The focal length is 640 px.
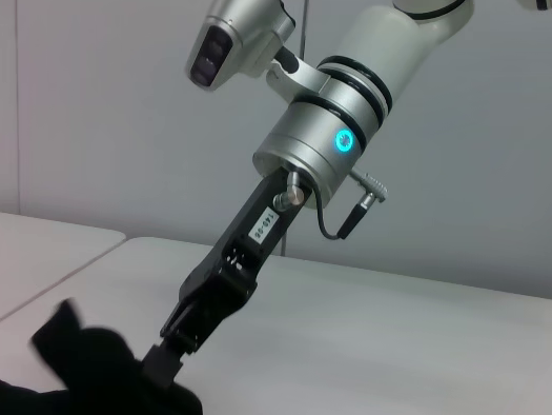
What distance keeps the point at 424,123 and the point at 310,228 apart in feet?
0.66

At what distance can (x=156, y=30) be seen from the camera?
83.0cm

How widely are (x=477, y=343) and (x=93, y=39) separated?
1.983 feet

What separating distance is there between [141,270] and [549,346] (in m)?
0.45

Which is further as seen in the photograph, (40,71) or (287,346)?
(40,71)

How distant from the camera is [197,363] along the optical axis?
55.3 centimetres

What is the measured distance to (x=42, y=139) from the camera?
898 mm

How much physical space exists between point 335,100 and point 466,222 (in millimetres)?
429

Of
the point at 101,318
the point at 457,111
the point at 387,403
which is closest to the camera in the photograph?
the point at 387,403

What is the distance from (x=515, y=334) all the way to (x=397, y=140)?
270 mm

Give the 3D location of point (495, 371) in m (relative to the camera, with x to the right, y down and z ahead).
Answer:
(0.202, 0.150, 0.592)

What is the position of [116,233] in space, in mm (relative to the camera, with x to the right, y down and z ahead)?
(-219, 35, 884)

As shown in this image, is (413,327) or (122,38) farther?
(122,38)

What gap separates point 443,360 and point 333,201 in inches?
11.55

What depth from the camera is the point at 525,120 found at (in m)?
0.77

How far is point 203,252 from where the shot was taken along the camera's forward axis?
838 millimetres

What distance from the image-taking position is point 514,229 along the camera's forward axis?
2.645 ft

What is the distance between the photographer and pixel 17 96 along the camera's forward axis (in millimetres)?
888

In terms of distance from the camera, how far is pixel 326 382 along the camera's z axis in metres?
0.54

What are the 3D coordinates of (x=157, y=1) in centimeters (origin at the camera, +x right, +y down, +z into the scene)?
(-15.1, -26.2, 82.1)

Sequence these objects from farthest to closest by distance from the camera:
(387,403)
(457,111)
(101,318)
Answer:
(457,111) → (101,318) → (387,403)

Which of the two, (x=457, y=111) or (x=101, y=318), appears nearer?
(x=101, y=318)

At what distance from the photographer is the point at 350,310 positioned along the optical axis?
0.70 m
